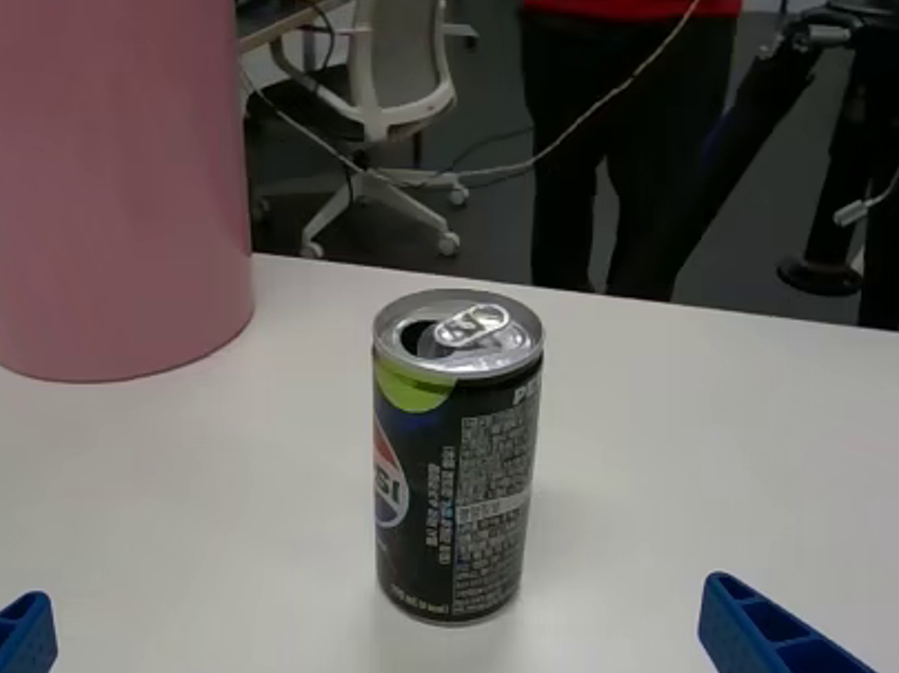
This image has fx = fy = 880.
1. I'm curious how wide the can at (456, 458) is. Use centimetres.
About 5.0cm, judging by the image.
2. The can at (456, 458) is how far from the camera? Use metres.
Estimated at 0.261m.
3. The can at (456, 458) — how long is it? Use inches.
That's around 4.4in.
